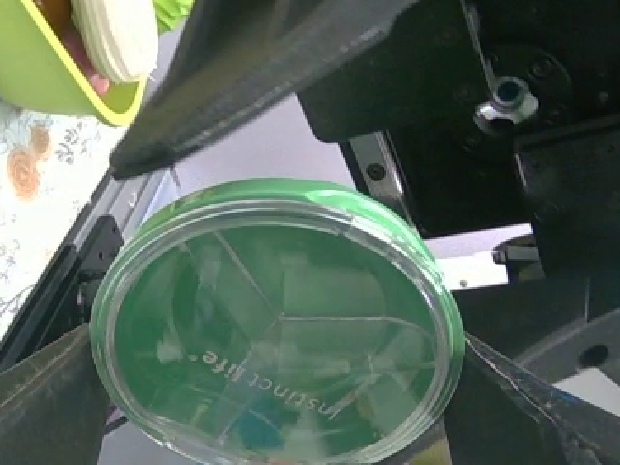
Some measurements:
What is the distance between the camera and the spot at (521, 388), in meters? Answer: It's roughly 0.104m from the lens.
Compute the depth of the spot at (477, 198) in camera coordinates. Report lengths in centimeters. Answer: The depth is 19.8cm.
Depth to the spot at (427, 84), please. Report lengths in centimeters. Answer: I'd estimate 16.7cm.
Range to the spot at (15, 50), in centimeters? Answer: Somewhere near 36.7cm.
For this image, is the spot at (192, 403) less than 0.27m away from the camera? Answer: Yes.
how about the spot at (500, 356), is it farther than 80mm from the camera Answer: Yes.
